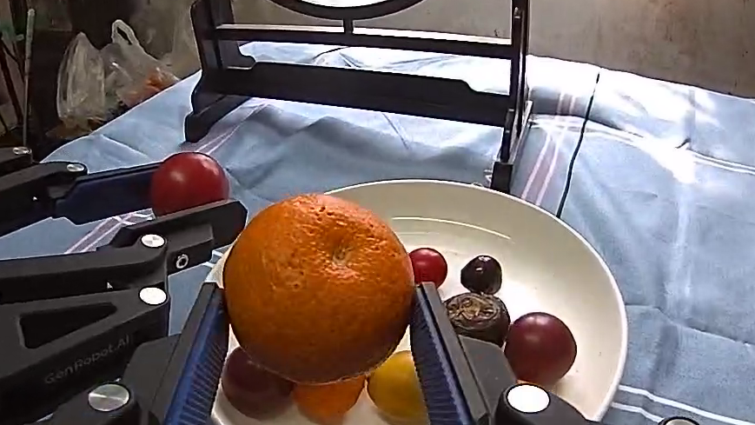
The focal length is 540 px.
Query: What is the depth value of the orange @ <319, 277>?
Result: The camera is 11.0 cm from the orange @ <319, 277>.
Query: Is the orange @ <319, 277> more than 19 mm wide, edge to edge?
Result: yes
